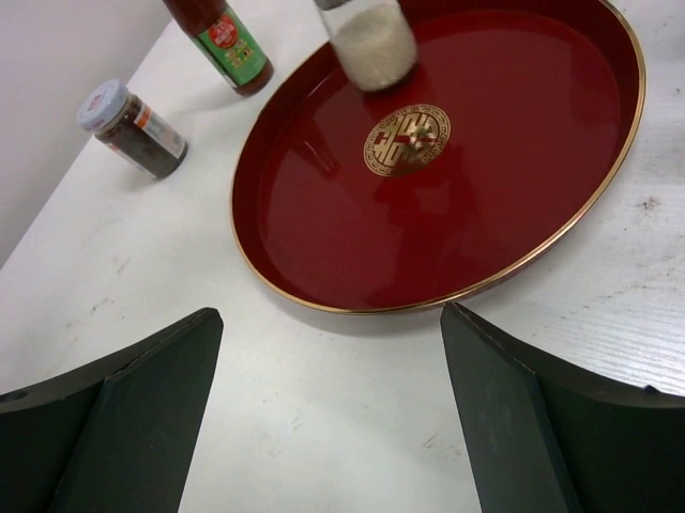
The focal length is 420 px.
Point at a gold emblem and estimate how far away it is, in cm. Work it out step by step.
Position in the image: (410, 138)
Edges: (365, 158), (449, 121)
Span in pixels = √((449 - 365)² + (158 - 121)²) = 92 px
True span ≈ 6.9 cm
Depth = focal length × true span / span in pixels = 420 × 6.9 / 92 = 31.5 cm
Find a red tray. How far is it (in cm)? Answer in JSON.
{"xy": [527, 90], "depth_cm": 29.1}
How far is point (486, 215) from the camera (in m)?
0.260
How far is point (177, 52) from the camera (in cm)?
64.1
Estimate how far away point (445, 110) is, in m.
0.319
